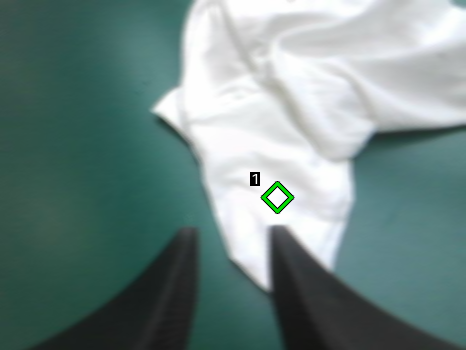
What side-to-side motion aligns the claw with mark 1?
right: 3.4 centimeters

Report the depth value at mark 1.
26.0 centimeters

